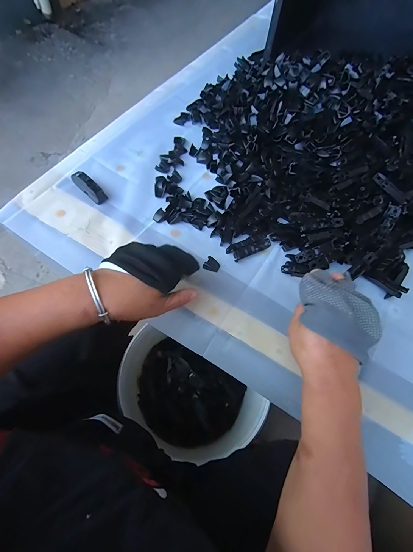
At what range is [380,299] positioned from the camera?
0.395 meters

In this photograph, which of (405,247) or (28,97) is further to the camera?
(28,97)

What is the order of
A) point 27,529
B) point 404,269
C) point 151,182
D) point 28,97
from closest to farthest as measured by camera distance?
point 27,529
point 404,269
point 151,182
point 28,97

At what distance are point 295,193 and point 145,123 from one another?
1.074ft

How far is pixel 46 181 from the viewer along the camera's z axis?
46.6 centimetres

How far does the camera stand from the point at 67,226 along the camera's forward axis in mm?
431

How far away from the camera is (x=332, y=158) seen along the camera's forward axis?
0.477m

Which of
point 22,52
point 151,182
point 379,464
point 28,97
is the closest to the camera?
point 379,464

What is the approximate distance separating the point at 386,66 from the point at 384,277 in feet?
1.509

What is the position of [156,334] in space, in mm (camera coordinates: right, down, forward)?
(-118, 138, 646)

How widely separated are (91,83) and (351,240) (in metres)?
1.449

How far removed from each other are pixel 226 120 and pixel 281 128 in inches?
4.34

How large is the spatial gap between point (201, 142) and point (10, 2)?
1500mm

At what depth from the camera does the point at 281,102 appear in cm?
50.7

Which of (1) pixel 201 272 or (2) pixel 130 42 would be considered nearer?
(1) pixel 201 272

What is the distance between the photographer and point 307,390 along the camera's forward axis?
0.940 ft

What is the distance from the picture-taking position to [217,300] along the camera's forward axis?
0.386m

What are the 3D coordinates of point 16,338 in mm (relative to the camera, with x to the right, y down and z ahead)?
(-174, 57, 252)

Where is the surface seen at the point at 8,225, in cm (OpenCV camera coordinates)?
(-30.0, -7.6, 42.2)

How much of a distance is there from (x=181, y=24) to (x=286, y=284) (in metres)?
1.842

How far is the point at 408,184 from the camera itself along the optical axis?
0.444 metres

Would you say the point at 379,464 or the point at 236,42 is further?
the point at 236,42

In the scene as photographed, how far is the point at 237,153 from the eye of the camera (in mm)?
498
